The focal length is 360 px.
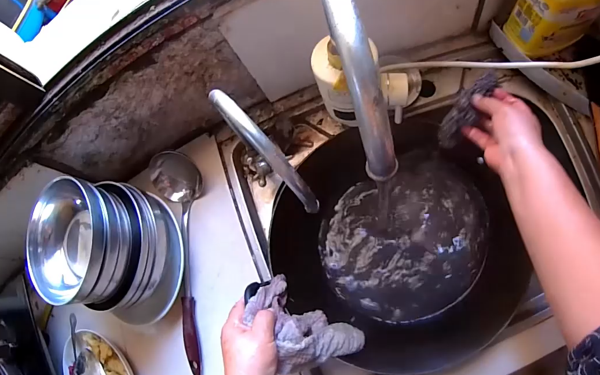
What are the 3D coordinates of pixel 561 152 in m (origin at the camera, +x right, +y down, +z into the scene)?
(0.394, -0.071, 0.442)

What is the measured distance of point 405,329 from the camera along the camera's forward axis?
1.537 ft

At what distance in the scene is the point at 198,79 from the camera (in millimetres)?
441

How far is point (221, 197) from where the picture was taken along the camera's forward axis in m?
0.53

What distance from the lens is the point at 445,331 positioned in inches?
17.58

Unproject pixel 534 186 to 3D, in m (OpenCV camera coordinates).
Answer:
(0.222, -0.009, 0.289)

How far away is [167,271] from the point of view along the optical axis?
0.48 metres

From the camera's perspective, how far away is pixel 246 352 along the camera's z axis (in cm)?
32.2

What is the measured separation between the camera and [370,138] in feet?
0.66

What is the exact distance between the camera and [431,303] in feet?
1.54

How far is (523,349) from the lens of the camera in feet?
1.20

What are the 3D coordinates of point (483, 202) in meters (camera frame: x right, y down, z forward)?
(0.269, 0.016, 0.477)
